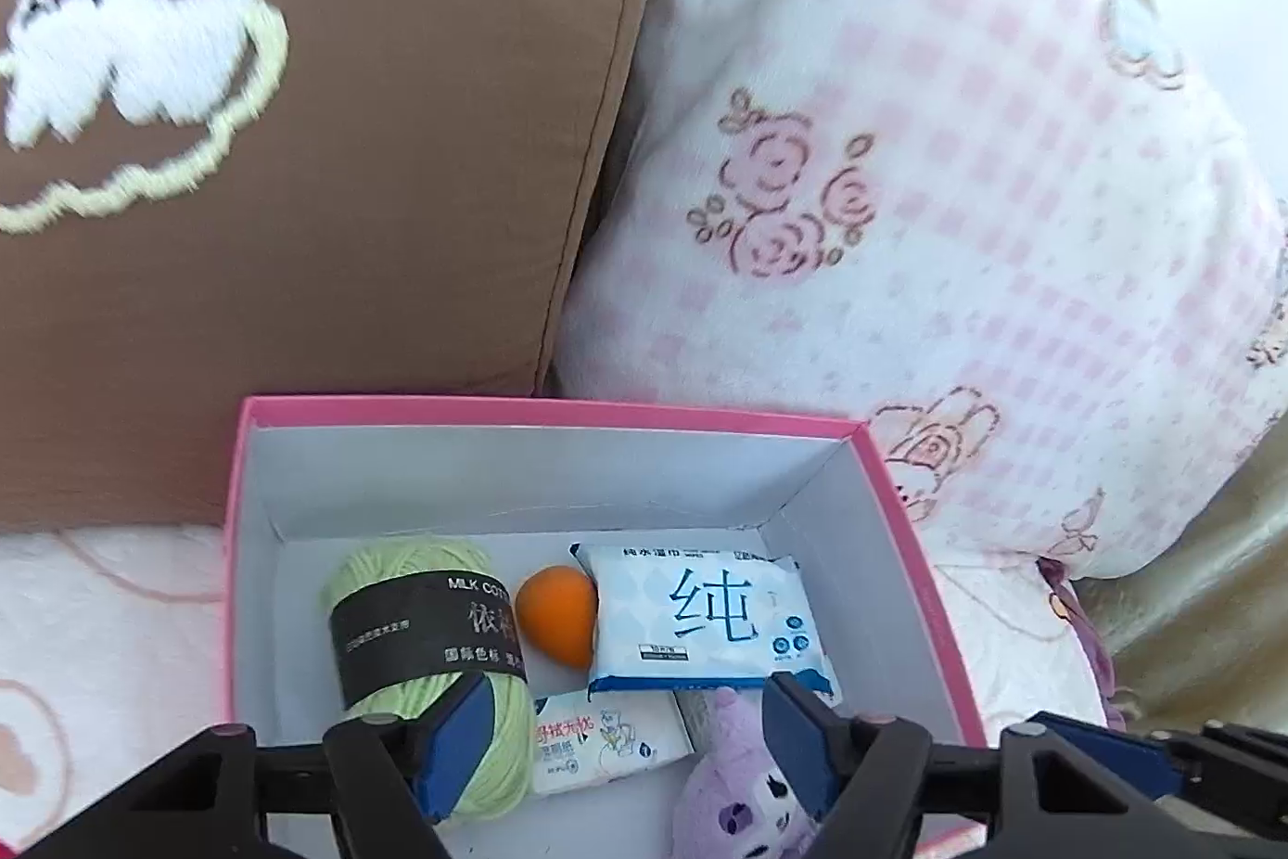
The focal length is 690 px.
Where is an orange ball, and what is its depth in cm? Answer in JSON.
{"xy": [555, 602], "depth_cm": 30.8}
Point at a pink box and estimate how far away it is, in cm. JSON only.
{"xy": [328, 472], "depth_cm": 27.2}
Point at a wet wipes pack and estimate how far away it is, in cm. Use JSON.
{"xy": [684, 619], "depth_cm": 31.3}
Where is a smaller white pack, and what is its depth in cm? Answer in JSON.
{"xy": [592, 737], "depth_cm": 29.7}
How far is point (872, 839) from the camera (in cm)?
6.7
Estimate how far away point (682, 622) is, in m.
0.311
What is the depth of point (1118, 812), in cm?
6.4
